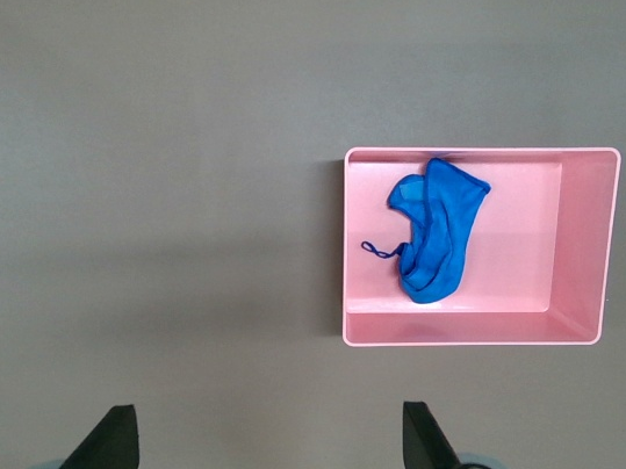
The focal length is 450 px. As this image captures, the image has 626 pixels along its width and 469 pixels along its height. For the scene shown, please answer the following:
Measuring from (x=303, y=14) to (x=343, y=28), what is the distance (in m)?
0.055

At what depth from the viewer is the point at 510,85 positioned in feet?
2.008

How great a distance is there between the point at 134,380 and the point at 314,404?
0.897ft

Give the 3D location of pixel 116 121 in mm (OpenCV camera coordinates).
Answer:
(-268, -155, 607)

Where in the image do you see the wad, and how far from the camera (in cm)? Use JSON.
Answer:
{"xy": [437, 233], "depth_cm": 61.2}

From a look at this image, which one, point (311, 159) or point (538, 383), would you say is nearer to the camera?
point (311, 159)

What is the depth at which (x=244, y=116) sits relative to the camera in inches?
24.02

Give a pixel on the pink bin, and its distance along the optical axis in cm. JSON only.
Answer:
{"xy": [588, 246], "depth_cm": 58.5}

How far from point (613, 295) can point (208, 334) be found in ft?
1.942

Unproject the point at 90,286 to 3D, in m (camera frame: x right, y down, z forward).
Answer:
(-0.324, 0.075, 0.638)

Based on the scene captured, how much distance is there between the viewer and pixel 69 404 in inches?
26.10

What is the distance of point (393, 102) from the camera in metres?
0.612

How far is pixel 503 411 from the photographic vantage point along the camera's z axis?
0.678 m

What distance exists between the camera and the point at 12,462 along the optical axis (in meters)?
0.674

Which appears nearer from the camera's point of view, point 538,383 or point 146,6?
point 146,6

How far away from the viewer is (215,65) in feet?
1.969

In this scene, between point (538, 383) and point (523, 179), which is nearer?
point (523, 179)

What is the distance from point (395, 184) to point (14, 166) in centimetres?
53.1

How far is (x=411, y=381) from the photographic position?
2.193 feet
